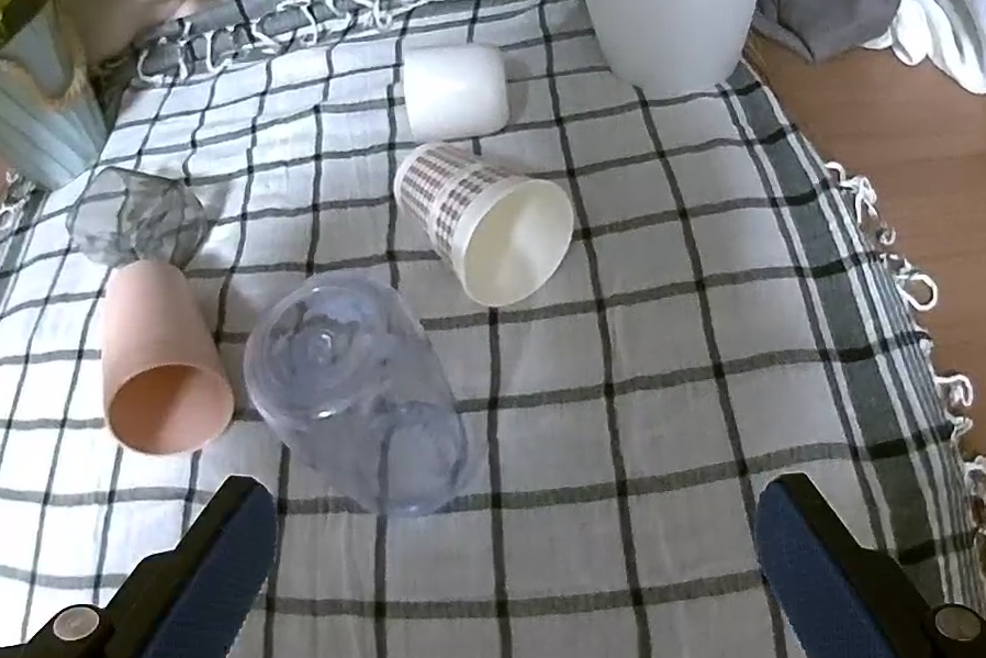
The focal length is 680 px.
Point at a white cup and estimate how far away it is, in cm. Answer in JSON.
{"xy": [457, 91], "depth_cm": 42.7}
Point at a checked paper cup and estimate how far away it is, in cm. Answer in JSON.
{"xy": [490, 225], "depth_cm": 34.0}
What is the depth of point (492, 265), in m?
0.359
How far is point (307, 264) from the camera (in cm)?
42.3
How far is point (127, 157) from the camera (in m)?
0.536
